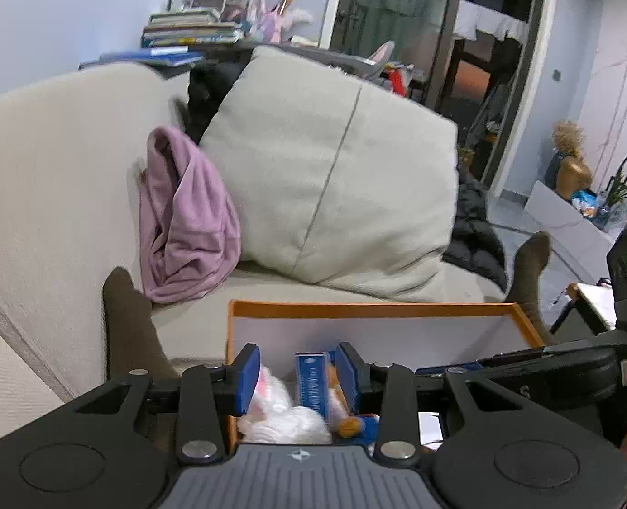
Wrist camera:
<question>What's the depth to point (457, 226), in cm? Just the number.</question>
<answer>62.1</answer>
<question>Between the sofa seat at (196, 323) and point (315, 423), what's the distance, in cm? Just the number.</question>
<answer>21.1</answer>
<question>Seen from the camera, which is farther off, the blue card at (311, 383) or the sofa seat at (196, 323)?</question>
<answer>sofa seat</answer>
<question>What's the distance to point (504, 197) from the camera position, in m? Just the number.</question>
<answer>2.656</answer>
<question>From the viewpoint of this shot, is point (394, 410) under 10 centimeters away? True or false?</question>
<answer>true</answer>
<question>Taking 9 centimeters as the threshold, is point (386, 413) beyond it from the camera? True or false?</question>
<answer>false</answer>
